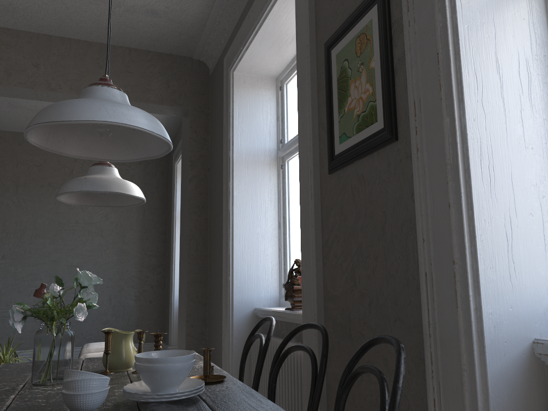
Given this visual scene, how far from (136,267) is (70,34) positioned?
3748 mm

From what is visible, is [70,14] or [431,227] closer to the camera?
[431,227]

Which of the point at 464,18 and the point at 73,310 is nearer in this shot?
the point at 464,18

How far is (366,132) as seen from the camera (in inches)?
70.7

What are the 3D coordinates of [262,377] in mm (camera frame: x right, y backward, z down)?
(-213, -3159, 1147)

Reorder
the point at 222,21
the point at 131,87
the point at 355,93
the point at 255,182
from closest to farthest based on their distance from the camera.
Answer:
1. the point at 355,93
2. the point at 255,182
3. the point at 222,21
4. the point at 131,87

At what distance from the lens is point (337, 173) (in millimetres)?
2024

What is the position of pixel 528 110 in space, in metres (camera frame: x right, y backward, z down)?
(0.70, -1.41, -0.28)

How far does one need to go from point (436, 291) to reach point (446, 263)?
3.6 inches

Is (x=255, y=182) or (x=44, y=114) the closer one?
(x=44, y=114)

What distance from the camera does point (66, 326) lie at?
1.73 m

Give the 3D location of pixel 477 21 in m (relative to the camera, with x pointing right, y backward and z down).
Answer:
(0.54, -1.39, -0.54)

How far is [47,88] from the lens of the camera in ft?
13.5

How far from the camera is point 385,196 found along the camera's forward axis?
1.67 metres

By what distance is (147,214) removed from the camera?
722 cm

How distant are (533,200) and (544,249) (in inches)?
5.5

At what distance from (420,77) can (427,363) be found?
2.81 feet

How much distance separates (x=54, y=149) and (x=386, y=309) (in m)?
1.17

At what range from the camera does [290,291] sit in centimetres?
303

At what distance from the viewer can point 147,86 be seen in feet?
14.6

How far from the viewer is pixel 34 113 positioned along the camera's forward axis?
6.04 meters

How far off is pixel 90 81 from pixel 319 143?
2952 mm

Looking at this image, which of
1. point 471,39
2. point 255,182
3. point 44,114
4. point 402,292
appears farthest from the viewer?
point 255,182
